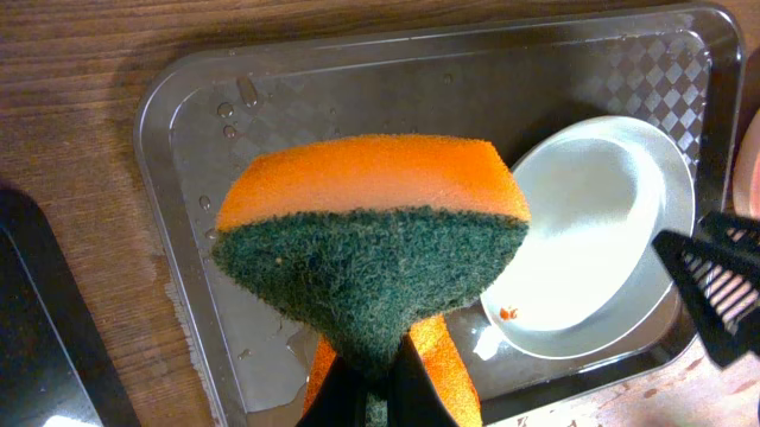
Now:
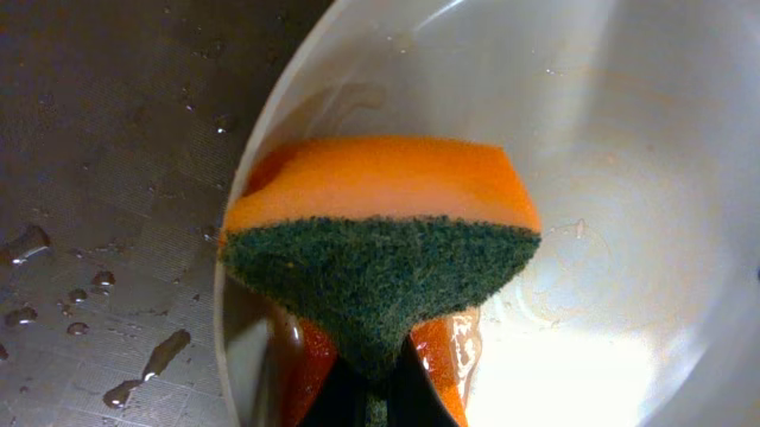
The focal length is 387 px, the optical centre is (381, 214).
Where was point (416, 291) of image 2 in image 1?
moved
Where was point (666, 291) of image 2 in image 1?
[560, 228]
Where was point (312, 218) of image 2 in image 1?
moved
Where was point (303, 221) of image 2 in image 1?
moved
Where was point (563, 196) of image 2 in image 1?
[522, 179]
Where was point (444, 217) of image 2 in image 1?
moved
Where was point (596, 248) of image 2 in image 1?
[532, 203]
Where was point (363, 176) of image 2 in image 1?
moved
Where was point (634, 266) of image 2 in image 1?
[547, 214]
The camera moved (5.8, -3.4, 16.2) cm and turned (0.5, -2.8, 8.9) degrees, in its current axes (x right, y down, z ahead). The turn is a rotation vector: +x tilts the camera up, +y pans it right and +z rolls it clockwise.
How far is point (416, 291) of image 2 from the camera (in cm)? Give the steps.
Same point in image 1: it moved, so can't triangulate
Depth ≈ 7.2 cm
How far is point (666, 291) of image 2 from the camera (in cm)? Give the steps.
Same point in image 1: (560, 228)
Lens distortion: small
With the camera's turn undone = (560, 228) rotated by (-0.5, 2.8, -8.9) degrees = (584, 202)
Parallax in y = 202 - 291 = -89 px
Pixels from centre = 202 - 214 = -12 px
Depth = (focal length · move down - pixels from centre · move ahead) / parallax = (387 · (-3.4) - (-12) · 16.2) / (-89) = (-1315.8 - (-194.4)) / (-89) = -1121.4 / (-89) = 12.6 cm
